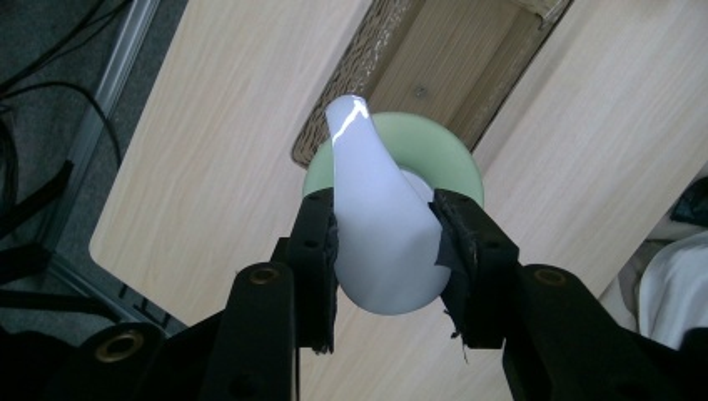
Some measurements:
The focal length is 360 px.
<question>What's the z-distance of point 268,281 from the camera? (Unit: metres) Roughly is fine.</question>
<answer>0.07 metres</answer>
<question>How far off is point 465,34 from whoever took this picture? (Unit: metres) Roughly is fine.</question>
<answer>0.39 metres</answer>
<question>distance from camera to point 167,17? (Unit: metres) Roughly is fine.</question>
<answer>1.13 metres</answer>
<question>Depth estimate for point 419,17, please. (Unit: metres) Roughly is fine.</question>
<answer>0.40 metres</answer>
